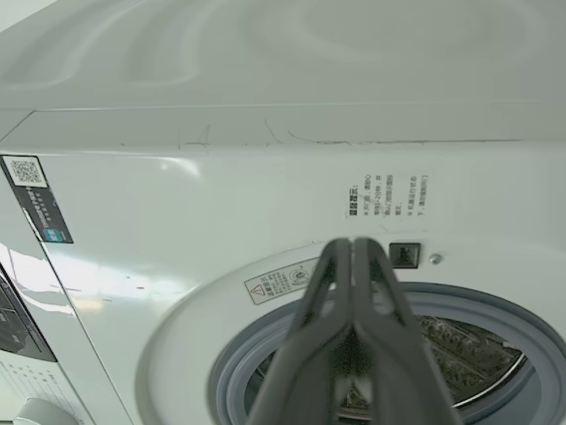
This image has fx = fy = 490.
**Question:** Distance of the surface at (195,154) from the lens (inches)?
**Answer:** The camera is 11.3 in from the surface at (195,154).

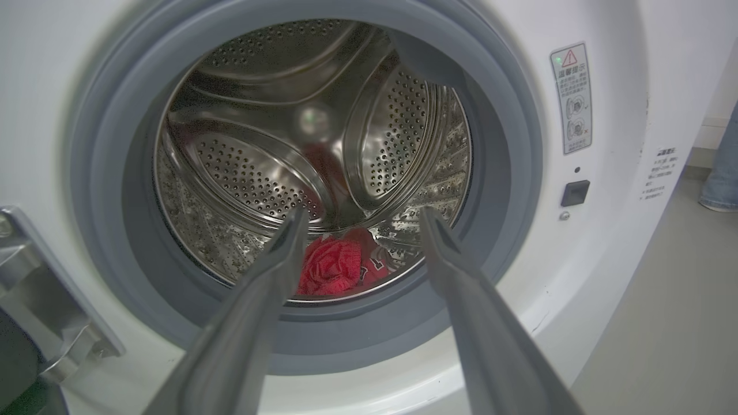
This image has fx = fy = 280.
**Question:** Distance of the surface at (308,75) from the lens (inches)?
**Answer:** The camera is 19.5 in from the surface at (308,75).

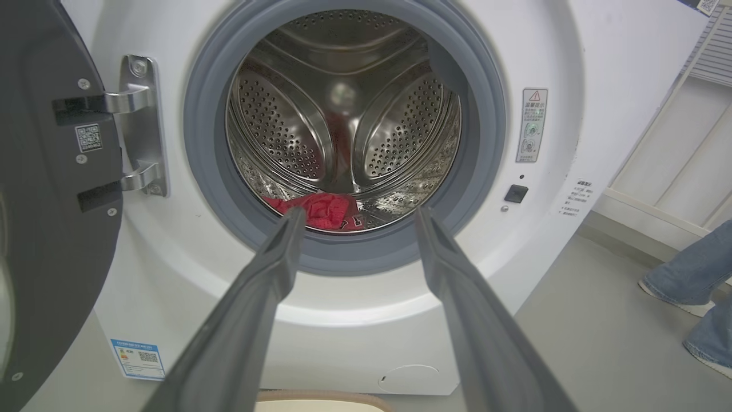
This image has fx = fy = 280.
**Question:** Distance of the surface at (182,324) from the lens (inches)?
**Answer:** The camera is 15.2 in from the surface at (182,324).

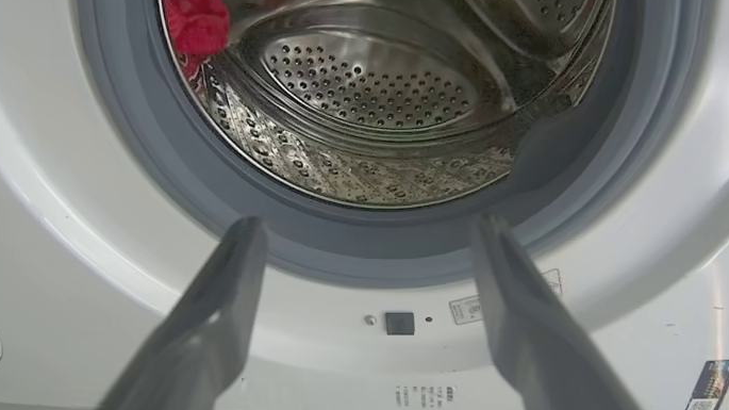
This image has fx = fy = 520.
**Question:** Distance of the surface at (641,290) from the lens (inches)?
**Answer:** The camera is 13.7 in from the surface at (641,290).

